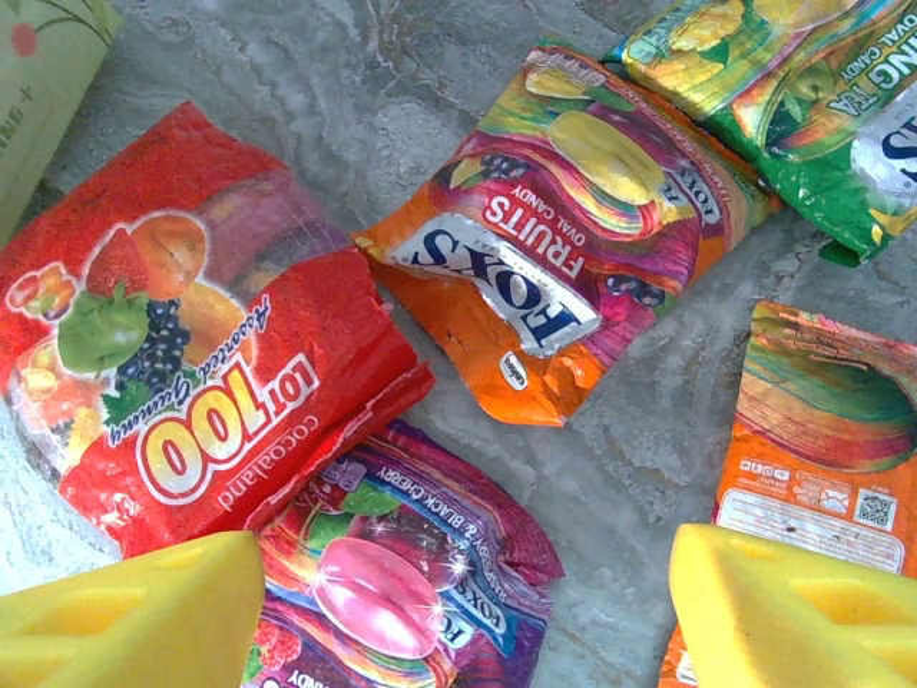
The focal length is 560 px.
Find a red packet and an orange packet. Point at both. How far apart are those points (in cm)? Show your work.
Red packet: at (186, 359), depth ≈ 20.4 cm
Orange packet: at (573, 215), depth ≈ 22.1 cm
Offset in the image plane ≈ 15.5 cm
Depth offset = 22.1 − 20.4 = 1.7 cm
Straight-line distance = √(offset in the image plane² + depth offset²) = √(15.5² + 1.7²) = 15.6 cm
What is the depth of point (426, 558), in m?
0.199
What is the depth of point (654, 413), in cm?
23.7
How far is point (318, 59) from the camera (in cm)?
29.3
